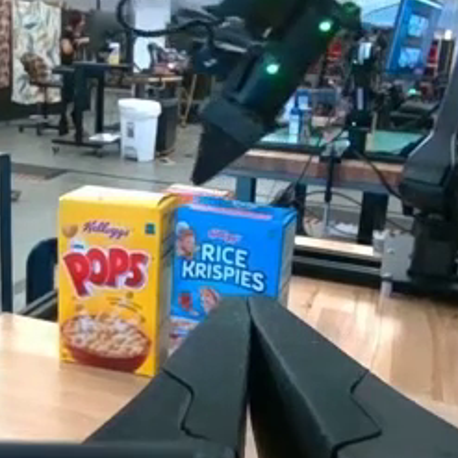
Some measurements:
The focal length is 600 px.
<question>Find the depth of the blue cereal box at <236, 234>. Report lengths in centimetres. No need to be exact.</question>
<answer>approximately 38 cm</answer>
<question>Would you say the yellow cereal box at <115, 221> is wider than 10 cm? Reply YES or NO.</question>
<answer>NO</answer>
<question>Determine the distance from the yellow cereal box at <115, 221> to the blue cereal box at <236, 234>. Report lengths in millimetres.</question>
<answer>approximately 79 mm</answer>
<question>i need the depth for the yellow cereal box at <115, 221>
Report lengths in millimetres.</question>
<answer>approximately 391 mm</answer>
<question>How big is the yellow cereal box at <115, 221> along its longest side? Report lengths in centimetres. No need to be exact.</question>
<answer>approximately 12 cm</answer>
